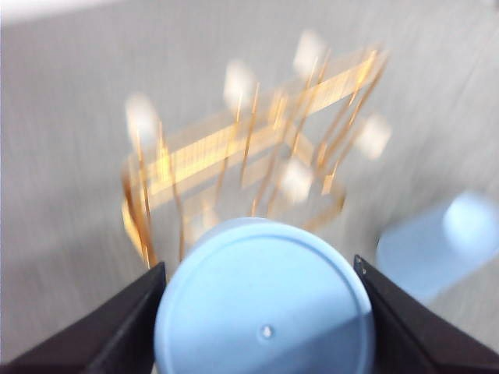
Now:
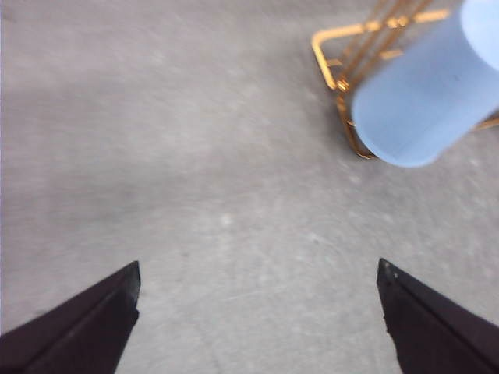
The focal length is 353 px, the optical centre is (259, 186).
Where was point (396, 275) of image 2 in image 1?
on the gripper
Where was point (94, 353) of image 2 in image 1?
on the gripper
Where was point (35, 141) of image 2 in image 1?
out of view
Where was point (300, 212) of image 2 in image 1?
out of view
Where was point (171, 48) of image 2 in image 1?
out of view
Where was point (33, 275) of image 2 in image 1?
out of view
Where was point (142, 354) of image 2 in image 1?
out of view
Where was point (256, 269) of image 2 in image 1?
out of view
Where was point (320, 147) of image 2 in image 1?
hidden
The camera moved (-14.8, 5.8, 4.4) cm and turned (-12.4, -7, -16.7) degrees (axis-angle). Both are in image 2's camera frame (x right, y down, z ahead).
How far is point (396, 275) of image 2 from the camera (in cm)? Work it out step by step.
In image 1: it moves with the camera, so can't triangulate
Depth by eye ≈ 11.2 cm
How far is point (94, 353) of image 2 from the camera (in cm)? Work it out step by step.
In image 1: it moves with the camera, so can't triangulate
Depth by eye ≈ 9.4 cm
